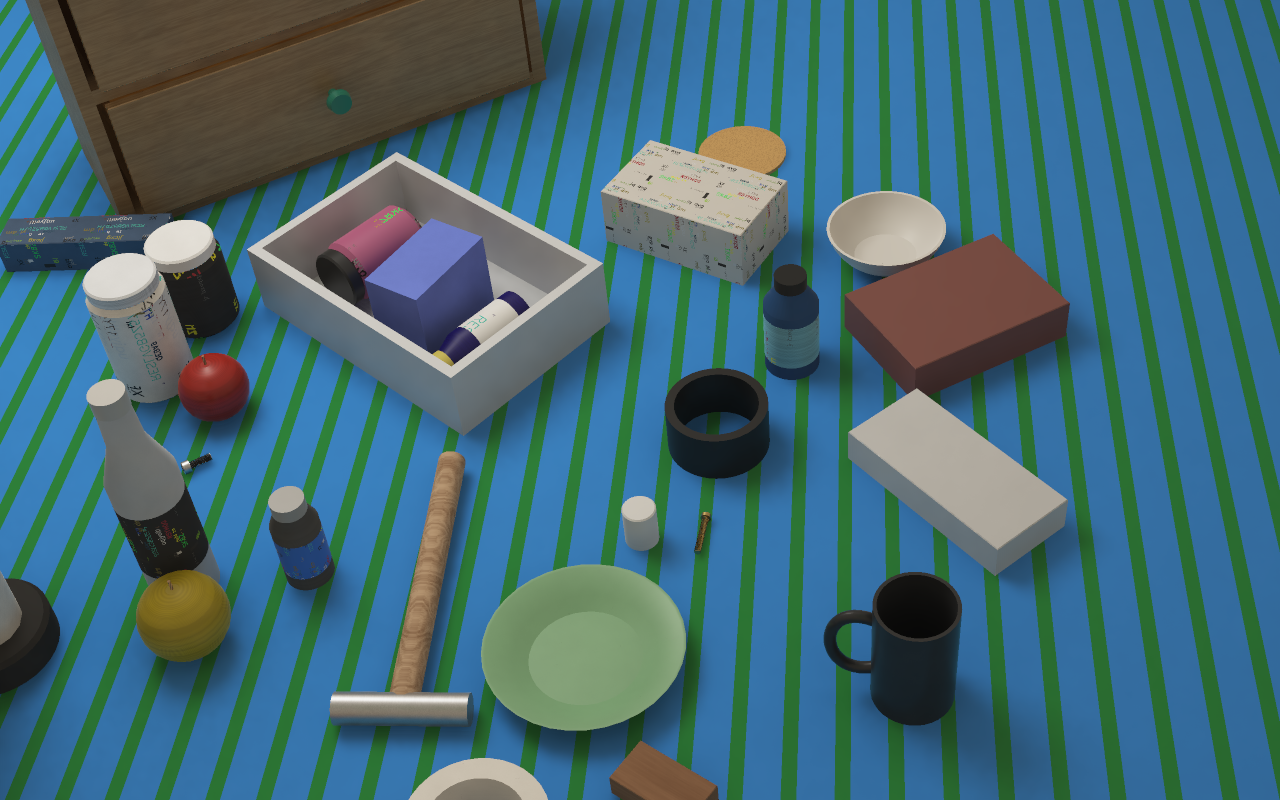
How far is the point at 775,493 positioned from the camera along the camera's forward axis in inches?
58.28

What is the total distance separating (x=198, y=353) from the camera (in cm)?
167.5

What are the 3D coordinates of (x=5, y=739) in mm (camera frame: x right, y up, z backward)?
(-513, -275, -1357)

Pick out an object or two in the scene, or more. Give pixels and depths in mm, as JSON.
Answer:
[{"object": "box", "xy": [955, 316], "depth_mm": 1561}, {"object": "coaster", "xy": [746, 148], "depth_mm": 1838}]

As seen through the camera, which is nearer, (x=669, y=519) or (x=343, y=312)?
(x=669, y=519)

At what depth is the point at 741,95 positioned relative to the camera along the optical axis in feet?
6.292

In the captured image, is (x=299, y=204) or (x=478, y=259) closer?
(x=478, y=259)

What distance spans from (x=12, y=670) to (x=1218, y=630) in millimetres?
977

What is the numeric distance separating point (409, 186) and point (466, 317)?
0.626 feet

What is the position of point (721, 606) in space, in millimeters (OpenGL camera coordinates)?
(68, -172, -1396)

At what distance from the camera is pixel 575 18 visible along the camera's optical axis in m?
2.063

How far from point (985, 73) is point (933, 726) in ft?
2.924

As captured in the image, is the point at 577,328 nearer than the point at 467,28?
Yes

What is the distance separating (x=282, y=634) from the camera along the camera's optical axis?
4.631ft

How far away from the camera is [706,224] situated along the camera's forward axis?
1.652 meters

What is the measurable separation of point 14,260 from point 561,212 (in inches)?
22.92

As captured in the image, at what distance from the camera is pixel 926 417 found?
1484 millimetres

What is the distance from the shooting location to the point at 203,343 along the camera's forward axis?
1.685 meters
